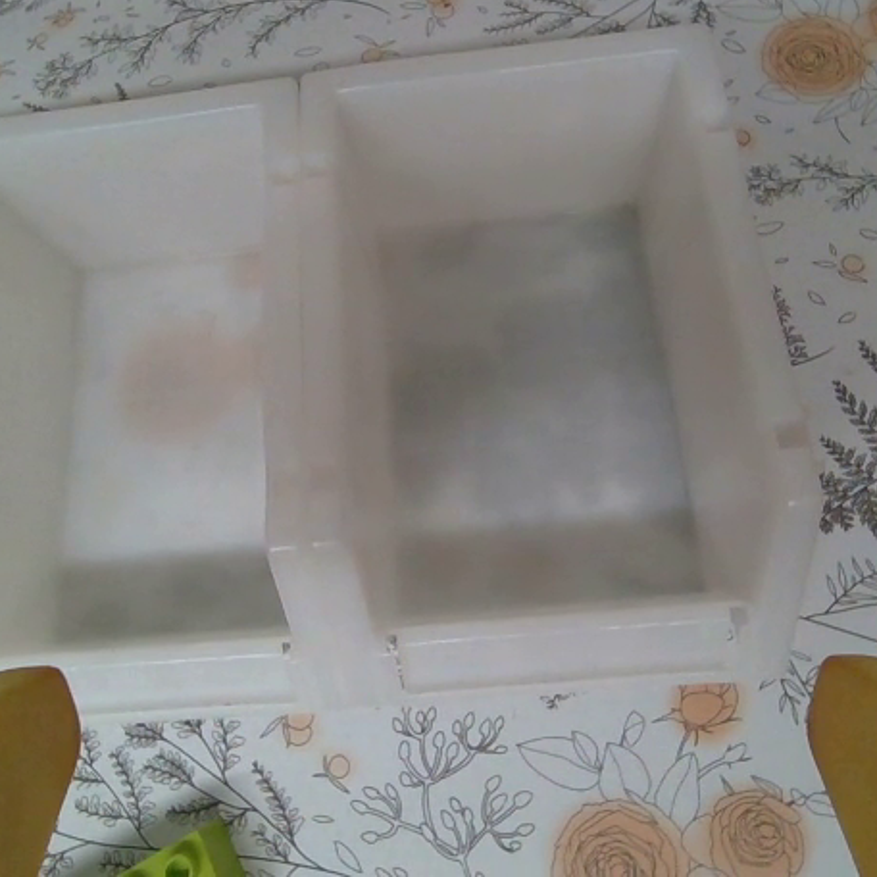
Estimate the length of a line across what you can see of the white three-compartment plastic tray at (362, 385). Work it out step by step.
Actual size ~ 18.1 cm
Opposite edges: (278, 80), (322, 704)
Apparent size = sqrt((322 - 278)**2 + (704 - 80)**2) = 626 px
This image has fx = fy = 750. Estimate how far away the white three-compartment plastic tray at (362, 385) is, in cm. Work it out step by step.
Distance = focal length * actual size / apparent size = 750 * 18.1 / 626 = 21.7 cm
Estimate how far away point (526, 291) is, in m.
0.277
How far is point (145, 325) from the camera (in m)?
0.288
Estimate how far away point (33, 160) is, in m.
0.234
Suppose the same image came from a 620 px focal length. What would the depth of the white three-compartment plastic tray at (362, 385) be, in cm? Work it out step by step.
Distance = focal length * actual size / apparent size = 620 * 18.1 / 626 = 17.9 cm
